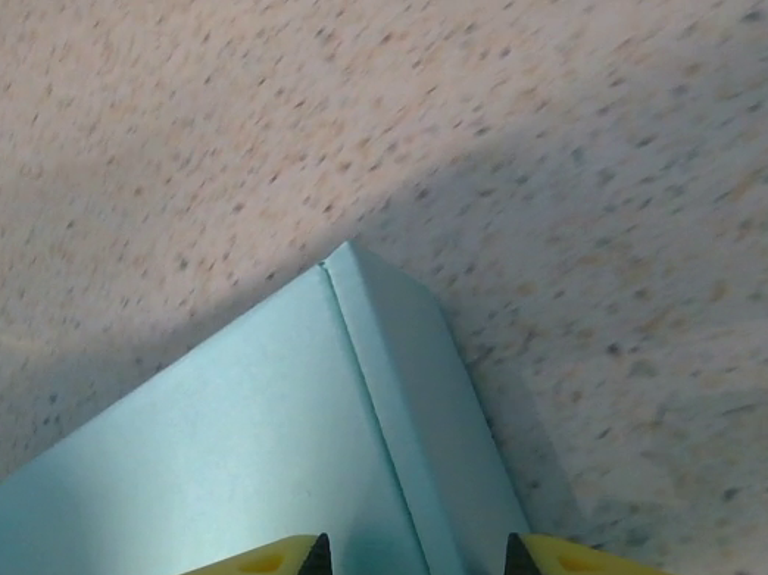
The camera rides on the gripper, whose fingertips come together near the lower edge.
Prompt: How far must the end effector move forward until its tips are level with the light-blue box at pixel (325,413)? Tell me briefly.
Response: About 20 millimetres along the axis.

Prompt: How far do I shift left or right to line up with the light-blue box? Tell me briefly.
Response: For the light-blue box: 16 millimetres to the left.

